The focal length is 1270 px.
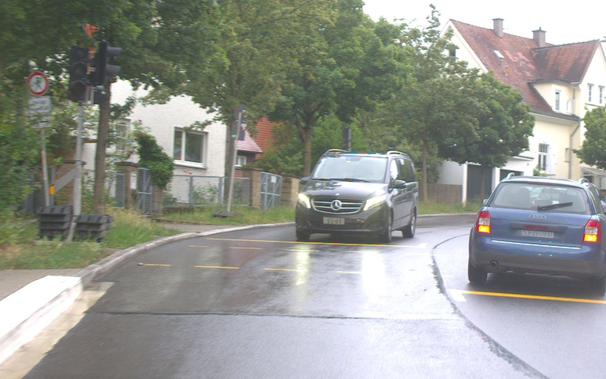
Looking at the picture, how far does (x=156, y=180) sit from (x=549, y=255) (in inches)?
900

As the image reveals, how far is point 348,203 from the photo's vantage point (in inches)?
975

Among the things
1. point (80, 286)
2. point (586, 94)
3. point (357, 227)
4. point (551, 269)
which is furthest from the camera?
point (586, 94)

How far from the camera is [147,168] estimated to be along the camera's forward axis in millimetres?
35350

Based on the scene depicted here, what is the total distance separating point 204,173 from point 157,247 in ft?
78.6

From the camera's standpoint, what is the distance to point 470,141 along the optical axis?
53.0 metres

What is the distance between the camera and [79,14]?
16.5 metres

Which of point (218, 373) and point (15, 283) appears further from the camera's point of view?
point (15, 283)

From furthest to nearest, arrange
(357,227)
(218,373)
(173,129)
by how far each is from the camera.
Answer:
1. (173,129)
2. (357,227)
3. (218,373)

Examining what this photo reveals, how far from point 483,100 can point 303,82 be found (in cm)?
1524

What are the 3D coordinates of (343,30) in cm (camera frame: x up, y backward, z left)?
(473, -3800, -121)

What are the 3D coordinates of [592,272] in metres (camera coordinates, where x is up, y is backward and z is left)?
(-0.96, -14.75, -3.37)

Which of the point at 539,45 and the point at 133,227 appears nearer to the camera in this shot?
the point at 133,227

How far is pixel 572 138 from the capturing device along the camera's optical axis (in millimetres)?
72325

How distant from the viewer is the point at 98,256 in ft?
52.6

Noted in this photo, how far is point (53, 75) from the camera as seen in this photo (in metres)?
22.1

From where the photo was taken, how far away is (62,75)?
72.4 feet

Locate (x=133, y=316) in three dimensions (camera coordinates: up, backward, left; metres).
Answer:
(-1.16, -11.75, 1.56)

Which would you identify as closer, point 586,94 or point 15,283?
point 15,283

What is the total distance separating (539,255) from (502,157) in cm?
3885

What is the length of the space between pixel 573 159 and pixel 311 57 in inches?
1615

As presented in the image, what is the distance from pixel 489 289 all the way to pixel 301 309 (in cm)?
390

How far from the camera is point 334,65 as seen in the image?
3723 cm
